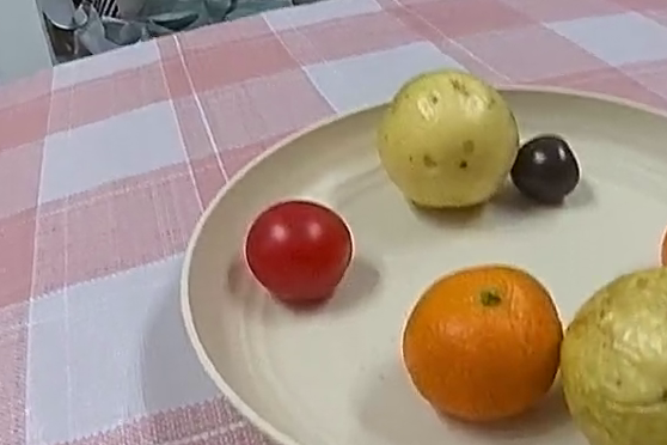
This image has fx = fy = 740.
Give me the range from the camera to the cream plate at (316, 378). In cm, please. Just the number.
20.3
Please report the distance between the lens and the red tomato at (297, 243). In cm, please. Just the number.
21.4
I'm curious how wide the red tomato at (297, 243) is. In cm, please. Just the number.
3.1
